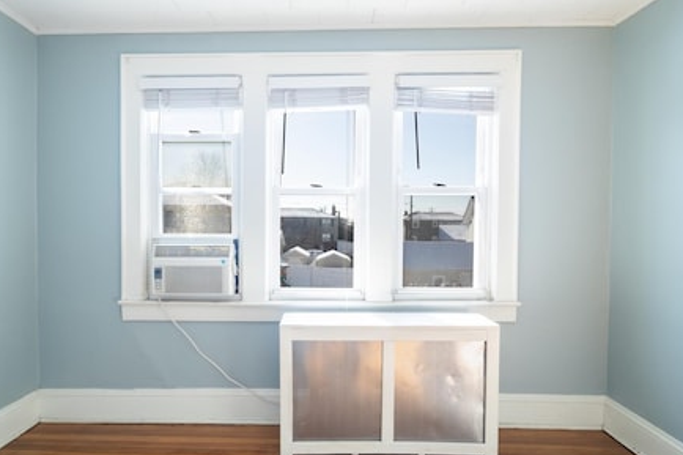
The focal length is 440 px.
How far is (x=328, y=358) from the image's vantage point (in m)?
2.52

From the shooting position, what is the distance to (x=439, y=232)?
121 inches

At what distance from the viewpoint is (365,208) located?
2.97 meters

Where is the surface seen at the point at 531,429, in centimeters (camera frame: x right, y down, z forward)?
(123, 132, 293)

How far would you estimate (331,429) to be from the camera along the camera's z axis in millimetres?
2518

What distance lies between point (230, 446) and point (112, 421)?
904 millimetres

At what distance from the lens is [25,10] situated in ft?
8.26

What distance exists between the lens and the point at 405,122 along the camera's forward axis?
9.94 feet

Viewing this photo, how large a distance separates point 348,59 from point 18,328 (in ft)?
8.96

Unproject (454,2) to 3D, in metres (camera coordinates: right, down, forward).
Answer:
(0.64, -1.30, 2.60)

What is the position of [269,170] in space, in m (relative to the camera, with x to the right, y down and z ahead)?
(-0.50, -0.38, 2.95)

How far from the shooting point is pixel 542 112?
2950 millimetres

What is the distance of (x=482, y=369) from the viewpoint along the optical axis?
2.56 metres

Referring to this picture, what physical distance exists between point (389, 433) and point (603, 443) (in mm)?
1356

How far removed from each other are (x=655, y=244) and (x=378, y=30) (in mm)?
2069

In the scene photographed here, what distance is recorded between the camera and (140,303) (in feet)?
9.18

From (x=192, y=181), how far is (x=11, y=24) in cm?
142

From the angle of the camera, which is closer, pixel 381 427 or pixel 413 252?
pixel 381 427

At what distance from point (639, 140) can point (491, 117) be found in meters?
0.84
